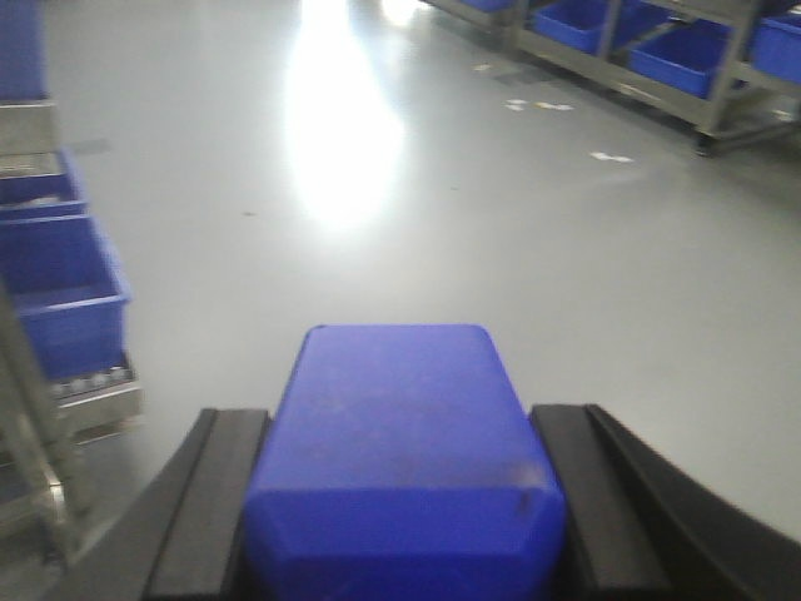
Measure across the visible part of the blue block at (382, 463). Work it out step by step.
Real size ≈ 4.0 cm
Opposite edges: (258, 463), (550, 463)
Apparent size = 550 − 258 = 292 px
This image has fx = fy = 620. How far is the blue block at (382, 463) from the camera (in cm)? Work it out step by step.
Depth = focal length × real size / apparent size = 620 × 4.0 / 292 = 8.5 cm
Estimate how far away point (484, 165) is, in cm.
238.1
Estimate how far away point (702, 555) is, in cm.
6.9
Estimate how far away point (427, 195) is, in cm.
220.0
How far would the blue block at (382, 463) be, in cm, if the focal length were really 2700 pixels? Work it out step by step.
Depth = focal length × real size / apparent size = 2700 × 4.0 / 292 = 37.0 cm
